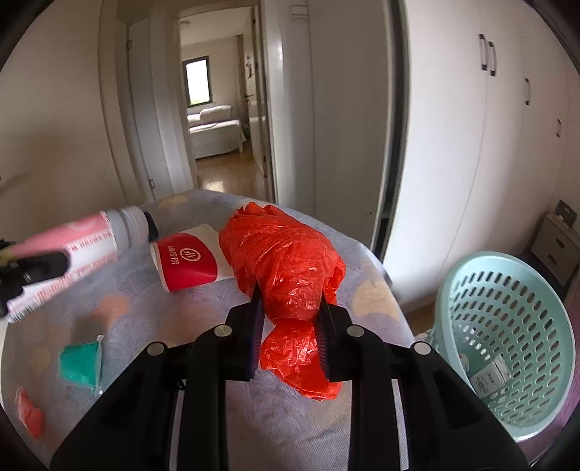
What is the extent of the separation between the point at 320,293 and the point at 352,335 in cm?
2.8

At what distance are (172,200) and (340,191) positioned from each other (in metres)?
0.59

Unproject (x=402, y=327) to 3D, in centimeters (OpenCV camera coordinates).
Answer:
(9.2, 7.6, 15.5)

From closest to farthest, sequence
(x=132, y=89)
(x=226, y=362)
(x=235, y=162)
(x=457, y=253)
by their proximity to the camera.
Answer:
(x=226, y=362) → (x=457, y=253) → (x=132, y=89) → (x=235, y=162)

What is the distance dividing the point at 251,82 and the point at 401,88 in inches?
91.09

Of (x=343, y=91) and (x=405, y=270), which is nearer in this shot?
(x=343, y=91)

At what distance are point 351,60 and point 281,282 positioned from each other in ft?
2.12

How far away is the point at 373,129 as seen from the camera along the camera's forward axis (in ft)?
1.53

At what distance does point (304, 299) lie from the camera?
92mm

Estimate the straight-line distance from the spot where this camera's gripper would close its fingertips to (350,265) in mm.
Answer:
102

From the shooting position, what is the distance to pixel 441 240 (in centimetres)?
61.9

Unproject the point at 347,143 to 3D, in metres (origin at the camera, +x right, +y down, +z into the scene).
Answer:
(0.178, -0.282, 0.632)

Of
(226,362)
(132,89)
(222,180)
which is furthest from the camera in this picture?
(222,180)

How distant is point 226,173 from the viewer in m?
2.71

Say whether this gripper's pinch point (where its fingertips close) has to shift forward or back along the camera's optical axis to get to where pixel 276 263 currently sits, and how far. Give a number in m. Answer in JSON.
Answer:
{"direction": "back", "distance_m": 0.028}

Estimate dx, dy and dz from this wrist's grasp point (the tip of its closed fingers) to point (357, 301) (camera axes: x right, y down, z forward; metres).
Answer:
(0.057, 0.021, 0.050)

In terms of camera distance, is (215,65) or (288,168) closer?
(288,168)

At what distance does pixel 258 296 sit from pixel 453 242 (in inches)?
32.52

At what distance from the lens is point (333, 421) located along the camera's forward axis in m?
0.10

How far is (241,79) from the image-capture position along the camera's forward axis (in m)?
3.82

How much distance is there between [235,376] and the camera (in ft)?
0.21

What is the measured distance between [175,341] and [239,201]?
0.22 meters

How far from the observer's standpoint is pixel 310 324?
9.6 centimetres

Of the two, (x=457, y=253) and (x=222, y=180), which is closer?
(x=457, y=253)

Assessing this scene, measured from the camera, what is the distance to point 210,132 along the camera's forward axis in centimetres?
313.8

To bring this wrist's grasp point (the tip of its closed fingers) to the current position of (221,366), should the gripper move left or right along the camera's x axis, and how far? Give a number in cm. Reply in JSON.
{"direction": "left", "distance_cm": 2.3}

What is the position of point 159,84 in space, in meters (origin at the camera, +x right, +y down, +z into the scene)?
(-1.200, -1.390, 1.445)
